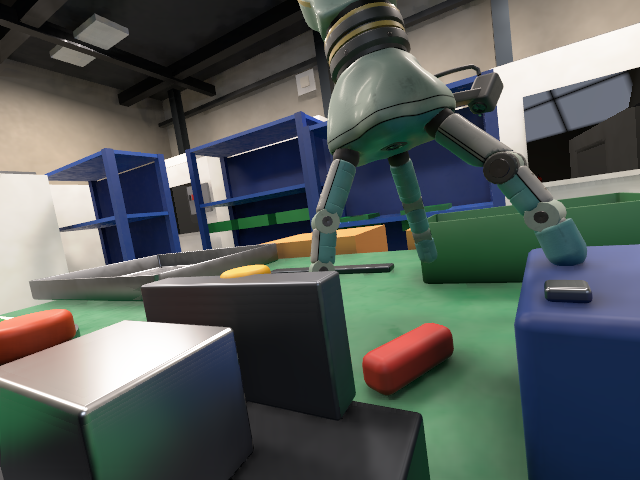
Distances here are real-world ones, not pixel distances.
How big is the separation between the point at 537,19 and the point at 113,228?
5.088 metres

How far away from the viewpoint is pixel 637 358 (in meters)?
0.093

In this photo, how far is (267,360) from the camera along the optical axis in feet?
0.457

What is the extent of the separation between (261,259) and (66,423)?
794mm

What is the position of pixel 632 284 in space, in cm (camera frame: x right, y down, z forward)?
(12.6, 1.8, 12.3)

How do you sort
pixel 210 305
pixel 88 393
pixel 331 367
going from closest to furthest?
pixel 88 393
pixel 331 367
pixel 210 305

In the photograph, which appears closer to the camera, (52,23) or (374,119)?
(374,119)

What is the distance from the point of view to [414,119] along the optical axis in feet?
0.627

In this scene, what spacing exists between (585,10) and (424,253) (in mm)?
4515

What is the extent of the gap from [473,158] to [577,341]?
0.114 metres

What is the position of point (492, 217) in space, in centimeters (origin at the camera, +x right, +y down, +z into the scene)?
(22.3, -2.9, 39.7)

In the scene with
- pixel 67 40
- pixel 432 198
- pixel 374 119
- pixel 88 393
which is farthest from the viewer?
pixel 67 40

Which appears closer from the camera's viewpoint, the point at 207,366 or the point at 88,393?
the point at 88,393

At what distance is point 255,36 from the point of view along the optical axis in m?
4.014

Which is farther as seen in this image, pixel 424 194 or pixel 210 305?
pixel 424 194

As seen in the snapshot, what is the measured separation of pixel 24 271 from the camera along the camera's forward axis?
2332mm

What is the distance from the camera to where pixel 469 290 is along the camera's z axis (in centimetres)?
39.5

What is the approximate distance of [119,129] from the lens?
5.398m

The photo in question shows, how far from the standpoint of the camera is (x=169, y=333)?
11.5cm

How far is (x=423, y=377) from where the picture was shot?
0.219 meters

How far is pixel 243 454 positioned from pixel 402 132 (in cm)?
18.9

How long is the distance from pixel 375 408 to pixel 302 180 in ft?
9.410

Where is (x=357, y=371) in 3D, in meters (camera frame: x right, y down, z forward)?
(0.029, 0.103, 0.240)
